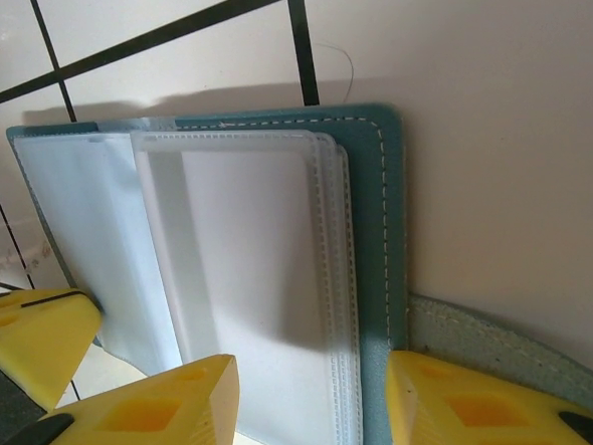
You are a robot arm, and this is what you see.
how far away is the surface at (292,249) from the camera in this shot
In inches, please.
Along the camera's viewing axis, the surface at (292,249) is 4 inches out.

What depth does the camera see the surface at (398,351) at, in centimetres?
From the lens, the surface at (398,351) is about 9 centimetres away.

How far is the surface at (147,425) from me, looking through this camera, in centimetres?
Measured from the camera, the surface at (147,425) is 7 centimetres away.

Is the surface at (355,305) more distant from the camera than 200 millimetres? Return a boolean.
false

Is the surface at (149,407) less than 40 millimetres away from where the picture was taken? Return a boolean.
false

